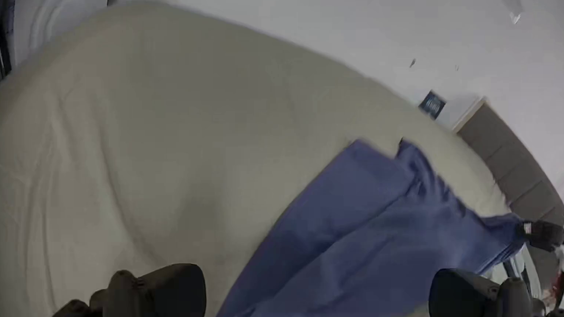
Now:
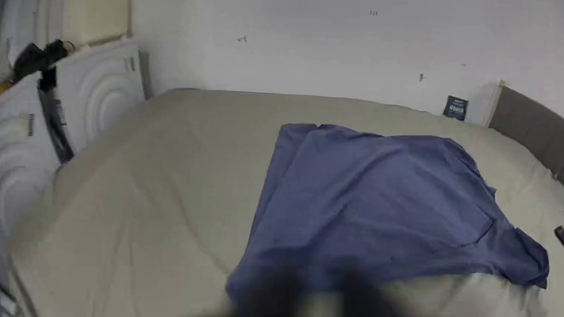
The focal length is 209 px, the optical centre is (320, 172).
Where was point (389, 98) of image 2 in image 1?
[373, 72]
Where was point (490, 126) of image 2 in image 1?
[459, 133]
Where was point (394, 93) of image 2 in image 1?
[380, 69]
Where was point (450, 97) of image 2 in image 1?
[430, 93]
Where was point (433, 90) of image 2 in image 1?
[418, 78]
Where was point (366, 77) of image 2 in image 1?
[358, 43]
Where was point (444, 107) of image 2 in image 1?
[422, 100]
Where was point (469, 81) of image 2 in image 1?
[454, 85]
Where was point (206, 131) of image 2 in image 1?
[164, 53]
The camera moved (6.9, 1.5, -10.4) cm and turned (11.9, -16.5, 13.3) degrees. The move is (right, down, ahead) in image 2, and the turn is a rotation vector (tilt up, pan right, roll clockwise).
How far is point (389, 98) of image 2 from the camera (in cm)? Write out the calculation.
In image 1: (373, 72)
Lens distortion: too large to triangulate
Depth ≈ 107.7 cm
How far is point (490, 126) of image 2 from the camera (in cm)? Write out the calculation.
In image 1: (459, 133)
Lens distortion: too large to triangulate
Depth ≈ 105.8 cm
